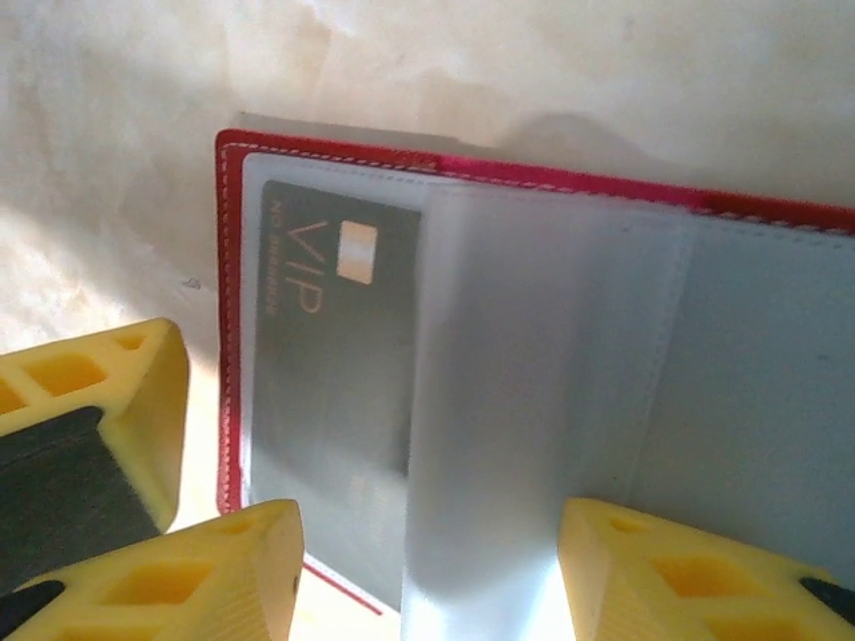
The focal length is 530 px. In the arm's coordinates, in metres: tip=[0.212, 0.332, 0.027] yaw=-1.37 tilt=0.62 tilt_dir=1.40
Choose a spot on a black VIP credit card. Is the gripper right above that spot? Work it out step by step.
Black VIP credit card: pixel (337, 259)
Spot straight below the gripper: (464, 493)
Offset right in the picture ≈ -0.032 m
Offset up in the picture ≈ 0.044 m
Picture right, in the arm's axes = (cos(yaw), sin(yaw)) = (cos(-1.37), sin(-1.37)) = (0.199, -0.980)
Picture up, in the arm's axes = (-sin(yaw), cos(yaw)) = (0.980, 0.199)
Move = offset right × picture right + offset up × picture up = -0.032 × (0.199, -0.980) + 0.044 × (0.980, 0.199) = (0.037, 0.040) m
New position = tip + move = (0.212, 0.332) + (0.037, 0.040) = (0.249, 0.372) m
Length of the move = √(0.037² + 0.040²) = 0.054 m
Lined up (within 0.02 m)? 0.054 ≥ 0.02, so no
